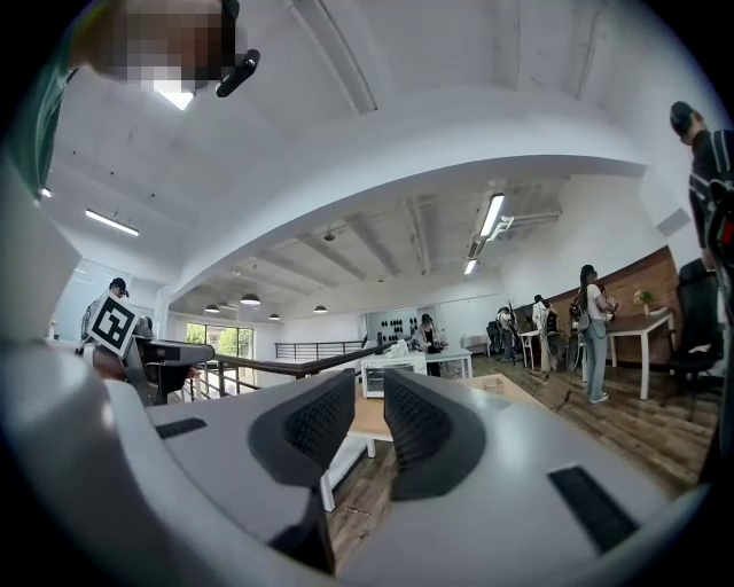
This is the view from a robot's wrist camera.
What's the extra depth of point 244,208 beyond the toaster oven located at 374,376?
around 0.78 meters
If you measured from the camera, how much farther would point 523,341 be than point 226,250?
around 1.37 meters
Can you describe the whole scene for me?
A wide fisheye view looks past a pair of dark, textured gripper fingers into a bright room with white walls, a white ceiling and a wood-look floor. Several people stand around the room, most of them near tables on the right and in the background. A dark railing runs through the middle, with a window and hanging lamps beyond it.
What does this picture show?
It shows a fisheye view from a gripper in a large white room where several people are standing near tables.
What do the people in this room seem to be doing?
Working at separate tables
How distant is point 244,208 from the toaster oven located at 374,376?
around 2.49 meters
